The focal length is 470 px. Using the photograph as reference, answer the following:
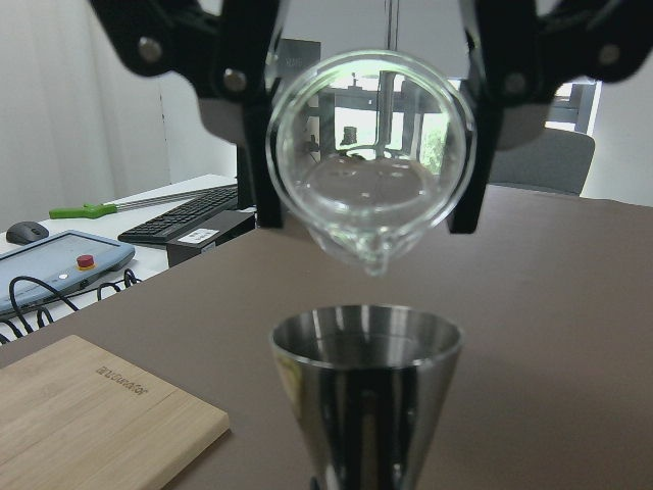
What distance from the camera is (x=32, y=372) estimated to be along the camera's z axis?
0.472 meters

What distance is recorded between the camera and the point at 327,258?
30.73 inches

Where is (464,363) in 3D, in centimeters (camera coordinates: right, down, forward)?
(15.1, 12.7, 52.0)

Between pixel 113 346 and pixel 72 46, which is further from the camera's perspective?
pixel 72 46

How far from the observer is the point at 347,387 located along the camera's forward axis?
105 mm

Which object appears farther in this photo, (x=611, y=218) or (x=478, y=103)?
(x=611, y=218)

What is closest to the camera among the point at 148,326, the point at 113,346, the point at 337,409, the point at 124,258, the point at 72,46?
the point at 337,409

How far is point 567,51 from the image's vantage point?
13.2 centimetres

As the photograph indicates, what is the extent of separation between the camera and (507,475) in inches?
15.08

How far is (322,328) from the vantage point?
0.460 feet

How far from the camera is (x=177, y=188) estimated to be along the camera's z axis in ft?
4.992

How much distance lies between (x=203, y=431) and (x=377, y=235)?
1.069ft

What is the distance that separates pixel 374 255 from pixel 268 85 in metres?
0.059

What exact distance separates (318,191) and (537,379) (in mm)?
443

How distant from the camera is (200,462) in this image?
1.283 ft

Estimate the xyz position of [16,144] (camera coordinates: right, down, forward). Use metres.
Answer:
(-1.526, -0.508, 2.322)

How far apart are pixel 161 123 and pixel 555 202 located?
5.878 feet

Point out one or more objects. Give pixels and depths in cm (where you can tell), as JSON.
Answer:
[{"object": "jigger", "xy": [366, 392], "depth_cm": 10.6}, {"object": "glass cup", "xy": [369, 164]}]
